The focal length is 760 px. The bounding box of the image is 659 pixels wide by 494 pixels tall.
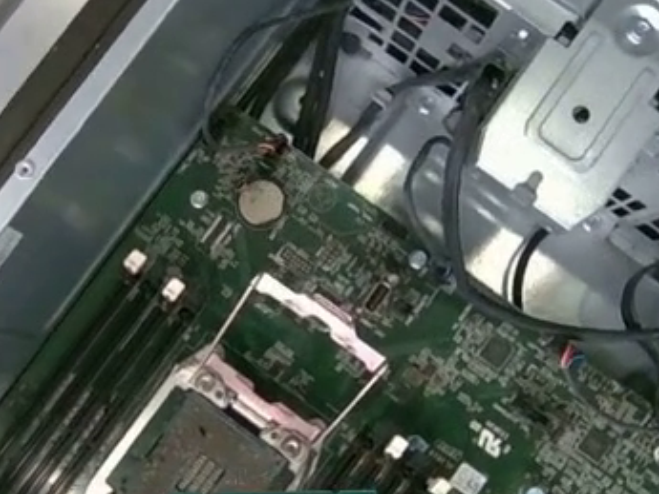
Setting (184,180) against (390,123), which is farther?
(390,123)

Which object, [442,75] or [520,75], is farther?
[442,75]

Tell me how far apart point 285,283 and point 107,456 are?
109mm

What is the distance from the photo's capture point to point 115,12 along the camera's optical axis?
0.193 m

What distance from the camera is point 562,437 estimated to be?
34.1cm

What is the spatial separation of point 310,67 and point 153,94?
12.8cm

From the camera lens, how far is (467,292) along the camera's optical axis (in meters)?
0.329

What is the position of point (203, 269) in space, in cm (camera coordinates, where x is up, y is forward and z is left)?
(-1.0, 33.4, 5.6)

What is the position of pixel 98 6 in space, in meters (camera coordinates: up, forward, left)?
(0.061, 0.192, 0.059)

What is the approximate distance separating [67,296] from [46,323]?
0.048ft

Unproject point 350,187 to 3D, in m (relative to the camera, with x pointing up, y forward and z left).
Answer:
(0.026, 0.347, -0.009)

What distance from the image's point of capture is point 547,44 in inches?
10.96

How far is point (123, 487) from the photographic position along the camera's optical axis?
0.312m

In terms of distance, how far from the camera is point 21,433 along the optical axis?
1.027 feet

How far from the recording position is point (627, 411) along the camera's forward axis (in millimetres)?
345

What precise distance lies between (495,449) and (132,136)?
0.669 feet

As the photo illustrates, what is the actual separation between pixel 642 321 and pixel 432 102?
140mm

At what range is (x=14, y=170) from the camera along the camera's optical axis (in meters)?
0.184

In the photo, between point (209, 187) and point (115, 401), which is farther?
point (209, 187)

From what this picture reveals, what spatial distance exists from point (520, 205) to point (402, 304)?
0.277 feet

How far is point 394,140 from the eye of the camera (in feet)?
1.208

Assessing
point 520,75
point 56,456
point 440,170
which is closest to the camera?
point 520,75

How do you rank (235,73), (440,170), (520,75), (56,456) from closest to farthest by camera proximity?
(520,75), (56,456), (235,73), (440,170)
